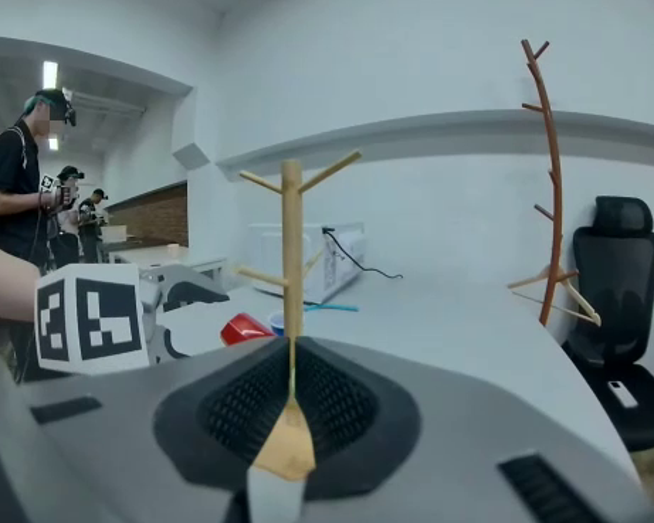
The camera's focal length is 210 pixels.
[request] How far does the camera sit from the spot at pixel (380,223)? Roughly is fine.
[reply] Approximately 1.10 m.
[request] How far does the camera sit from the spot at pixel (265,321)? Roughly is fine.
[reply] Approximately 0.57 m.
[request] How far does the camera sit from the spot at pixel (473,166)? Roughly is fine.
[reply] Approximately 0.87 m.
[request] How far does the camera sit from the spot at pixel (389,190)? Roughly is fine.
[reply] Approximately 1.06 m.
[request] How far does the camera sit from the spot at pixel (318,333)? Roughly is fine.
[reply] Approximately 0.52 m.
